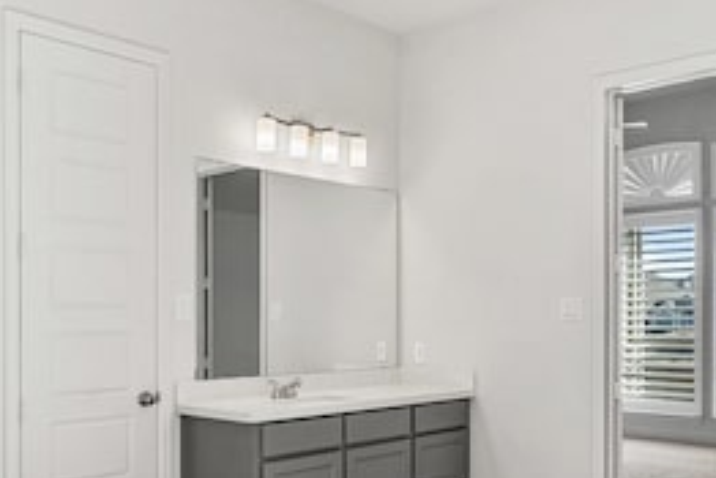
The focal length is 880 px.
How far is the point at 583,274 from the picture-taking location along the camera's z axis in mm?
4037

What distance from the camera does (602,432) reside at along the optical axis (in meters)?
3.91

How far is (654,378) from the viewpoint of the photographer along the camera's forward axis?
7.89 metres

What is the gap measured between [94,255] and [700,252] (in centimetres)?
581

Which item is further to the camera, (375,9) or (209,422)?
(375,9)

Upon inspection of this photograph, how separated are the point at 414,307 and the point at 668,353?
4.08m

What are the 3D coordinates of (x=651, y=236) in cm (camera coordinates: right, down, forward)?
(275, -2, 800)

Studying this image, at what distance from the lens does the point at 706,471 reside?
20.7 feet

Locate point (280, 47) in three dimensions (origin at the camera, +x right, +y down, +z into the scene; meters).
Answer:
(-0.36, -0.90, 4.33)

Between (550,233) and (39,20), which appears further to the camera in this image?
(550,233)

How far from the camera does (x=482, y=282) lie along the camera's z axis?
443 centimetres

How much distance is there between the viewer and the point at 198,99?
3.96 m

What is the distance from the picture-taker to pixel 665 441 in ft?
25.4

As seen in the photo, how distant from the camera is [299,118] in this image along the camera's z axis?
14.4 feet

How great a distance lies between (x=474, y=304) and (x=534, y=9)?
1.48 metres

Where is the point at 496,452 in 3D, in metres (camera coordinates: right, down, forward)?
(0.70, 1.08, 4.30)

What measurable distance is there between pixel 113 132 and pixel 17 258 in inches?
25.5

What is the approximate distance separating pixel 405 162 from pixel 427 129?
22cm

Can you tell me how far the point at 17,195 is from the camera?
332 centimetres

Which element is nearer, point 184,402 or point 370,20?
point 184,402

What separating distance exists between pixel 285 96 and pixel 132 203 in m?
1.03
